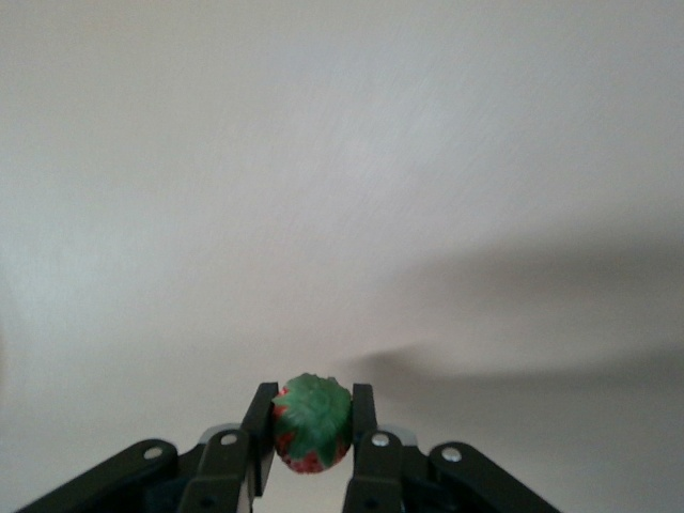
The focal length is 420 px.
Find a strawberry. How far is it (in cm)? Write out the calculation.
Pixel: (311, 423)
Endpoints: (312, 374), (312, 473)
Apparent span = 473 - 374 = 99 px
Physical span ≈ 3.1 cm
Distance from the camera = focal length · physical span / apparent span = 420 · 3.1 / 99 = 13.2 cm
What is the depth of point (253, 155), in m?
0.21
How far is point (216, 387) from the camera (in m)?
0.24
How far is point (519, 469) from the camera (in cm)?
18.6
